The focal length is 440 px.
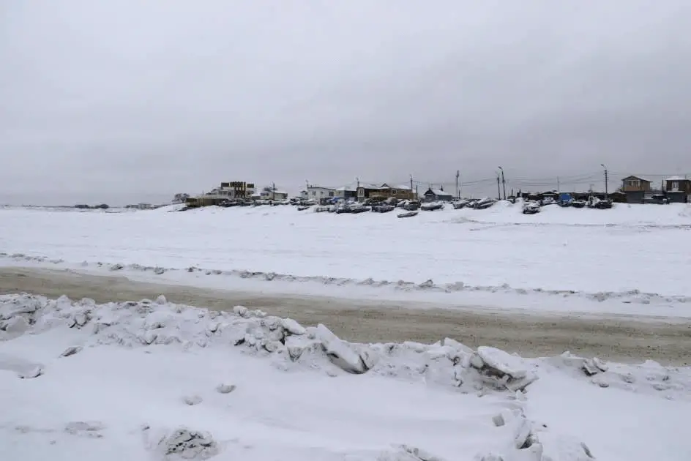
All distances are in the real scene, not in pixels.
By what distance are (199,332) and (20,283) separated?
9.49 m

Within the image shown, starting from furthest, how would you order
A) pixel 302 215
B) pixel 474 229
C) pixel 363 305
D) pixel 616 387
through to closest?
1. pixel 302 215
2. pixel 474 229
3. pixel 363 305
4. pixel 616 387

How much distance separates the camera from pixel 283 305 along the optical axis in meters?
9.73

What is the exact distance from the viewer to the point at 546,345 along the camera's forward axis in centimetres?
683

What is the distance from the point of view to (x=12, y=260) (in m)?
17.5

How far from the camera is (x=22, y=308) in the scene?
7.26m

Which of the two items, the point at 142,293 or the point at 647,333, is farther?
the point at 142,293

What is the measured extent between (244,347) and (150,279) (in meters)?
8.60

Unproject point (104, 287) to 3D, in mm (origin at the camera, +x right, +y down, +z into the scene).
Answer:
(-6674, 1570, 12039)

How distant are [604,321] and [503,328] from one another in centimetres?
201

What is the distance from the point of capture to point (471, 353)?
557 centimetres

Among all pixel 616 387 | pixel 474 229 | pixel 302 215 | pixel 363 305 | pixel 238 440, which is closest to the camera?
pixel 238 440

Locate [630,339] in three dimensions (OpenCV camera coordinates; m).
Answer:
(4.59, 1.76, 7.00)

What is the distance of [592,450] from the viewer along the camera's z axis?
3959mm

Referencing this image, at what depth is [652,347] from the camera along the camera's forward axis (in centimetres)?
663

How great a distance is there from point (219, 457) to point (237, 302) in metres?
6.52

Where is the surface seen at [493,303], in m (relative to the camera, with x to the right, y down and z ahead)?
(3.27, 1.61, 9.61)

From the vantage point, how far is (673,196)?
4994cm

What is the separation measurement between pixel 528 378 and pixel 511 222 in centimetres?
2911

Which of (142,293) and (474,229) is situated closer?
(142,293)

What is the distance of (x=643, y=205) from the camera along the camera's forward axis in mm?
38875

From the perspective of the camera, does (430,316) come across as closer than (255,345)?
No

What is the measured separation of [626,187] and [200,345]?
6570 cm
